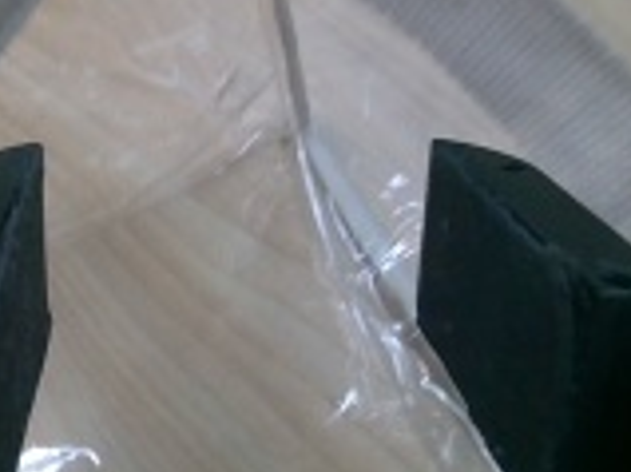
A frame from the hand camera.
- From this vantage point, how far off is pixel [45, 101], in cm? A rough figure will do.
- 32 cm
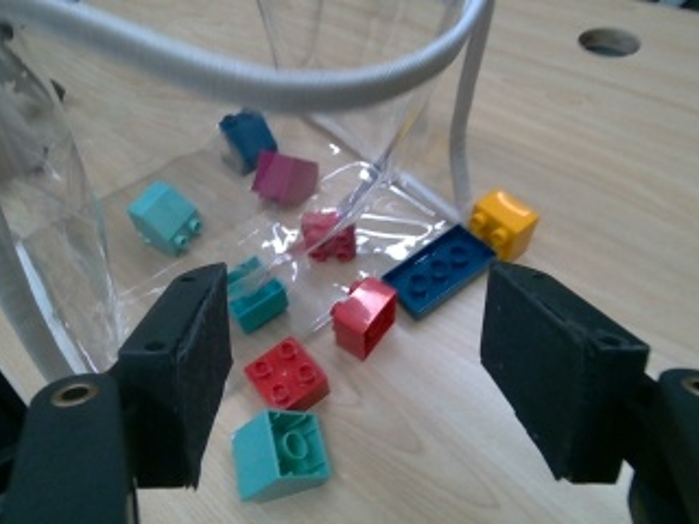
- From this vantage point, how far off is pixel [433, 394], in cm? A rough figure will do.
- 25 cm
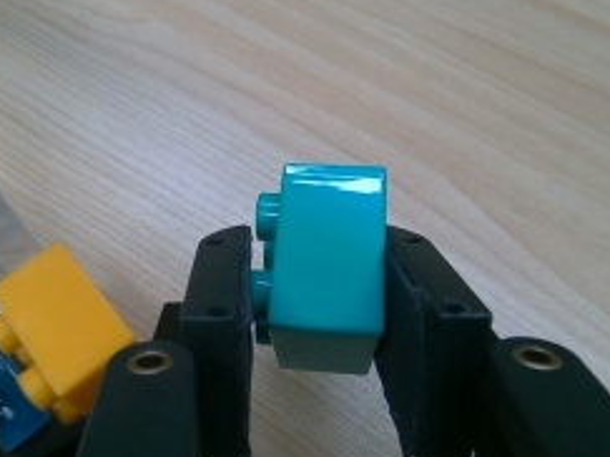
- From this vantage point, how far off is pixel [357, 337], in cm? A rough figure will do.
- 9 cm
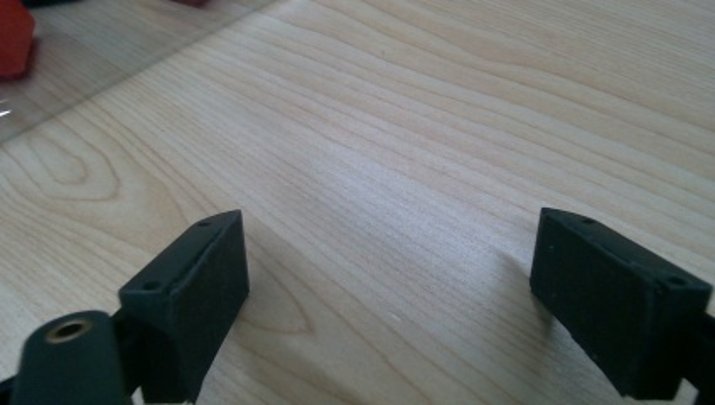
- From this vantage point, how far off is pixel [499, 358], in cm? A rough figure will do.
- 9 cm
